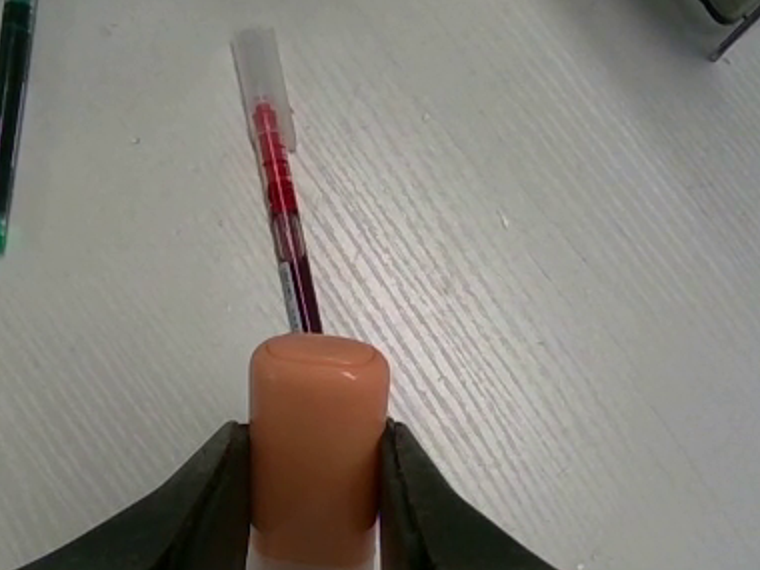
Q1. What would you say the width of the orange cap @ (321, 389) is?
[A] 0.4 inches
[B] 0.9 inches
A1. [B]

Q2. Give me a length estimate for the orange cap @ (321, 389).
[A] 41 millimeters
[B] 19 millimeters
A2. [A]

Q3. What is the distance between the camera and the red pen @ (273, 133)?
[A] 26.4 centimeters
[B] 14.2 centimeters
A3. [A]

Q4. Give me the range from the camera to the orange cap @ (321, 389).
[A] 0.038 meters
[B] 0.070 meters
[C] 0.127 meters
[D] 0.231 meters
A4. [C]

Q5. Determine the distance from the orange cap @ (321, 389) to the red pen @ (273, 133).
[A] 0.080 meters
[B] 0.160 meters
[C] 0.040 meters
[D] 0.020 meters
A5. [B]

